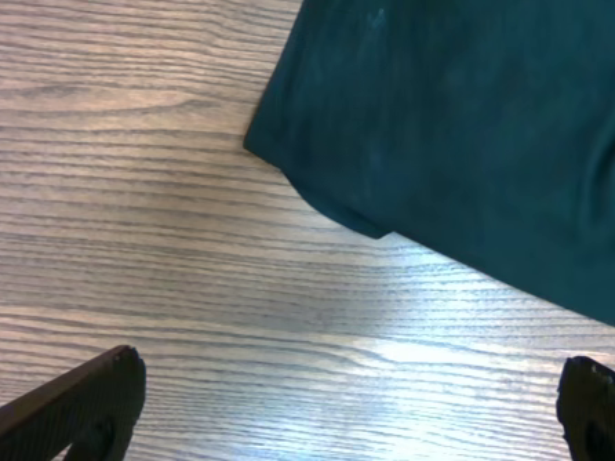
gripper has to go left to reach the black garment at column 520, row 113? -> Nope
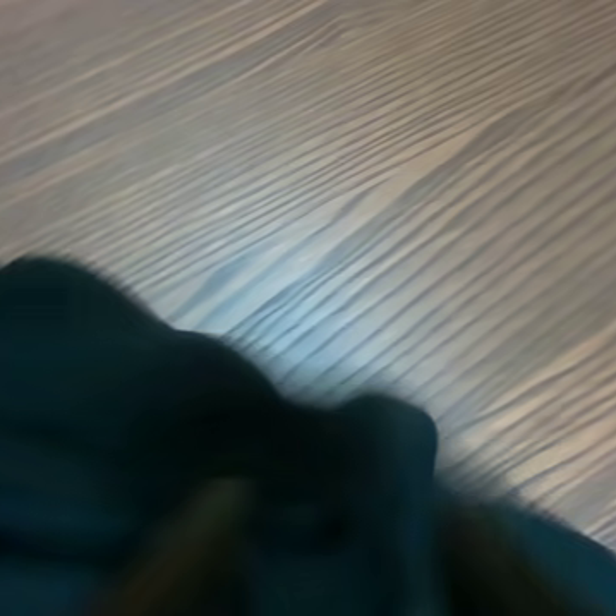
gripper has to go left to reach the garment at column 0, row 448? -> Yep
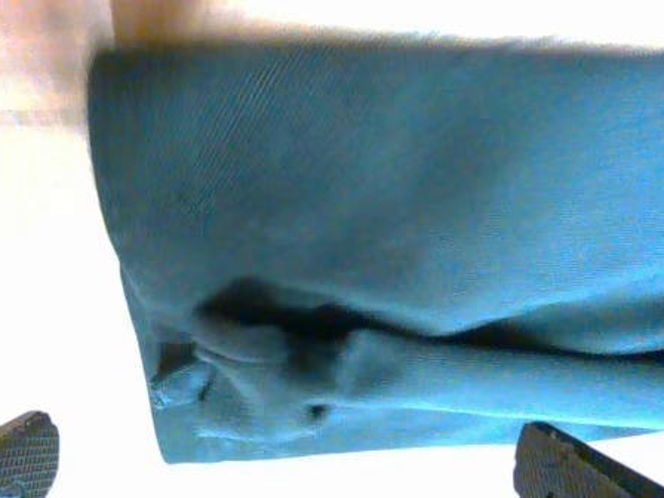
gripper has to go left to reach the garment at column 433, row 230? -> Nope
